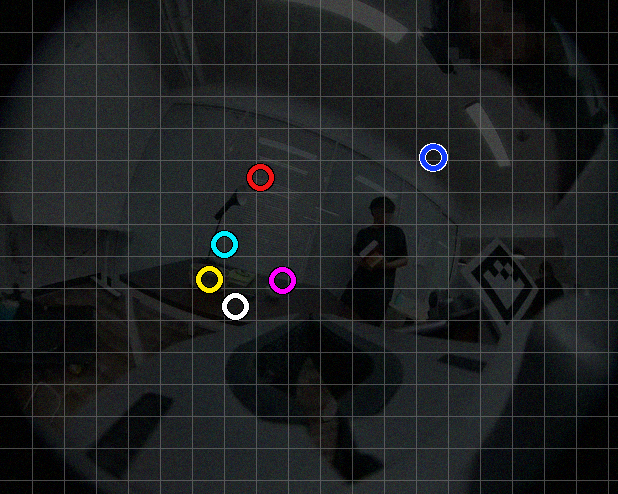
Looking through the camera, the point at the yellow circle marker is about 57 cm away.
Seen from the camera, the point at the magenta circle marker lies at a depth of 123 cm.
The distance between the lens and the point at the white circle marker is 54 cm.
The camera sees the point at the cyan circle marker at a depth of 122 cm.
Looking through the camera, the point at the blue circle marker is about 186 cm away.
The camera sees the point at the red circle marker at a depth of 130 cm.
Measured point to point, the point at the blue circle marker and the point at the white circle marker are 337 cm apart.
